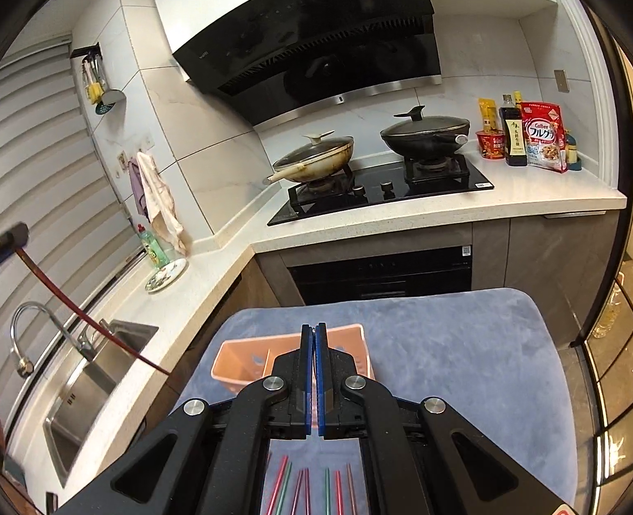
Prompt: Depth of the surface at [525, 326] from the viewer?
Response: Roughly 0.308 metres.

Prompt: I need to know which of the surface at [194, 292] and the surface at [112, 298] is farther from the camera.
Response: The surface at [112, 298].

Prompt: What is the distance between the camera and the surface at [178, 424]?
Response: Roughly 0.053 metres.

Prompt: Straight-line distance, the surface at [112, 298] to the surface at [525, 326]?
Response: Roughly 1.306 metres.

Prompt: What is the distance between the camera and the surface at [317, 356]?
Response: Roughly 0.097 metres.

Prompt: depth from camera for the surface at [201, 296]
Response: Roughly 0.639 metres.

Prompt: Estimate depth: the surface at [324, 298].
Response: Roughly 0.905 metres.

